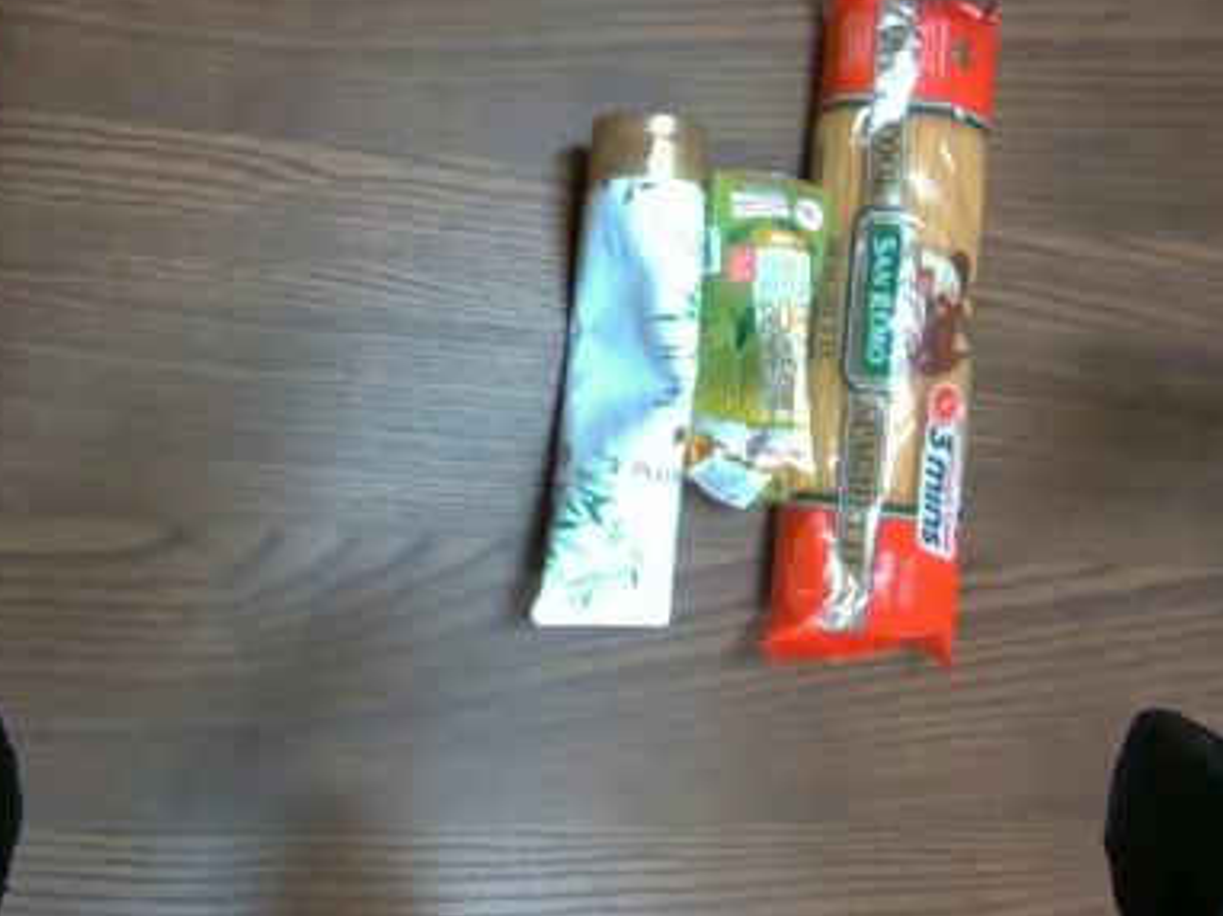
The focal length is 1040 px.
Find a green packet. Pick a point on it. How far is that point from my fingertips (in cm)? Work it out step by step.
Where the fingertips would meet: pixel (534, 767), depth ~ 9.5 cm
Green packet: pixel (750, 462), depth ~ 42.8 cm
Forward = object depth - fingertip depth = 42.8 - 9.5 = 33.3 cm
Right of the fingertips ~ 8.5 cm
Down from the fingertips ~ -0.8 cm
Distance = sqrt(forward**2 + right**2 + down**2) = sqrt(33.3**2 + 8.5**2 + (-0.8)**2) = 34.4 cm
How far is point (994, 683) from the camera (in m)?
0.489
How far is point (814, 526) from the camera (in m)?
0.444
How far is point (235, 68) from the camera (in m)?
0.438
